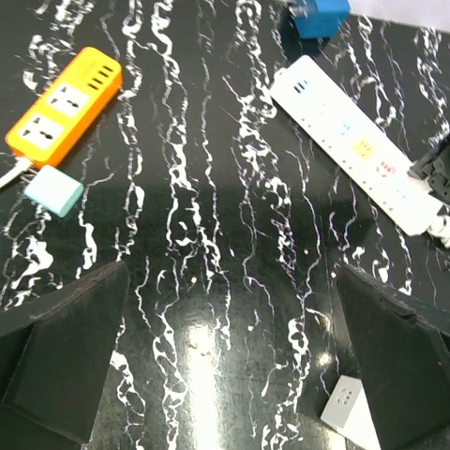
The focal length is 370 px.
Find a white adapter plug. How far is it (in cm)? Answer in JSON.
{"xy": [346, 412], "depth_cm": 40.2}
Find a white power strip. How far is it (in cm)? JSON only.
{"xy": [303, 89], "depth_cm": 52.2}
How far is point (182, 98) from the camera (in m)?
0.49
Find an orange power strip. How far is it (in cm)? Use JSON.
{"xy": [52, 126], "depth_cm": 40.6}
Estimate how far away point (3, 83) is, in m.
0.43
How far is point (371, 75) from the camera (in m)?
0.60
